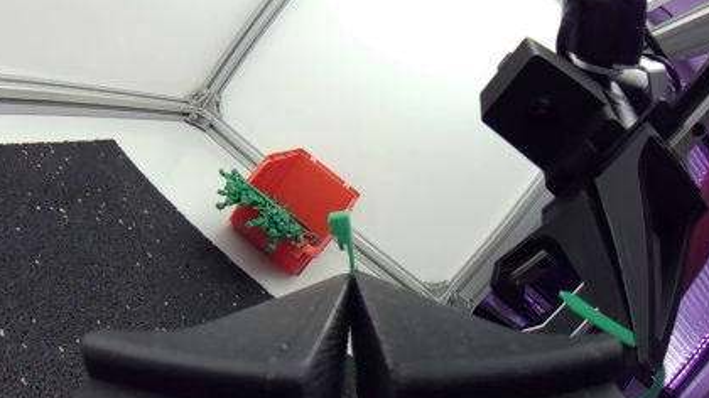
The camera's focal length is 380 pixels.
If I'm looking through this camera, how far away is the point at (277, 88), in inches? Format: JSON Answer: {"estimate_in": 32.2}
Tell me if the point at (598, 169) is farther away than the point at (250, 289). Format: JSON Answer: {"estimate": false}
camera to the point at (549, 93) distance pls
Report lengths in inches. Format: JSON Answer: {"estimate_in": 5.8}
